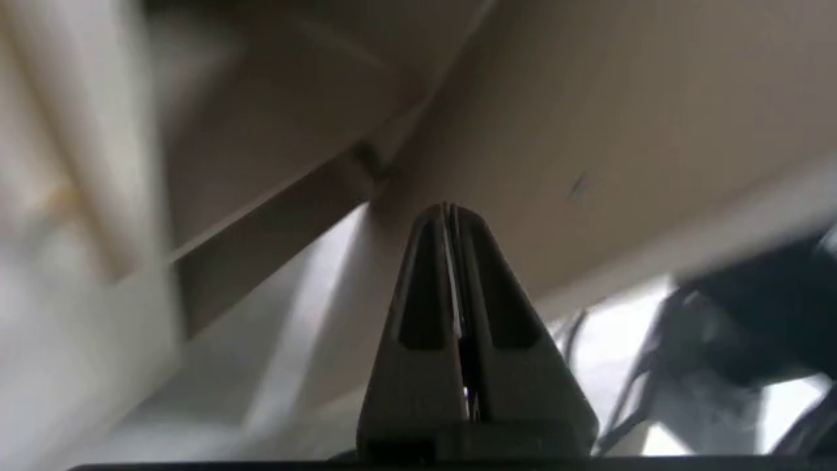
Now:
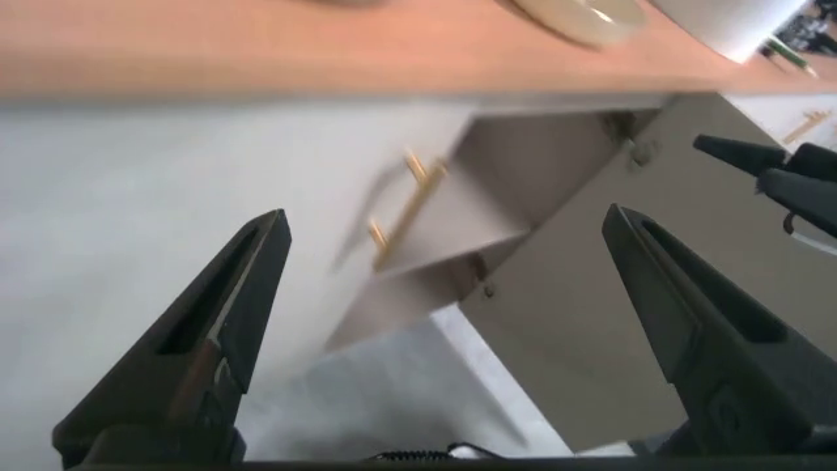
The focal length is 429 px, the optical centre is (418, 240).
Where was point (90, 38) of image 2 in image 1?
out of view
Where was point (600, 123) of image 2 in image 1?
out of view
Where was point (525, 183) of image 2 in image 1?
[396, 28]
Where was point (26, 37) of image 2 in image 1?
out of view
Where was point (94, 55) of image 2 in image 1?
out of view
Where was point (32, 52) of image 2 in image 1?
out of view
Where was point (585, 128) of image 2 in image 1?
out of view
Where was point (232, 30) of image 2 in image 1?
out of view
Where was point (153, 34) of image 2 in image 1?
out of view
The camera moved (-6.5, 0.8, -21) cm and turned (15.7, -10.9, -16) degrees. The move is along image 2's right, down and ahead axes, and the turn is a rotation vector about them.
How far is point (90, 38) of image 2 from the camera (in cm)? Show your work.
Same point in image 1: out of view, so can't triangulate
Estimated depth ≈ 11.2 cm
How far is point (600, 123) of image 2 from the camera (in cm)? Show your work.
Same point in image 1: out of view, so can't triangulate
Estimated depth ≈ 64.8 cm
